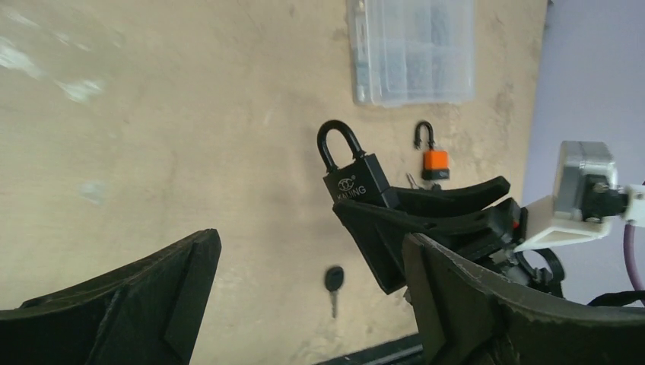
The key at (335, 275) doesn't move. Which direction in the frame, up or down, does the padlock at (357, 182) have to travel to reach it?
Answer:
down
Quick one: is the gripper right or left of the padlock in the frame?
Answer:
left
Which direction, right or left, takes the gripper farther from the key?
Answer:
left
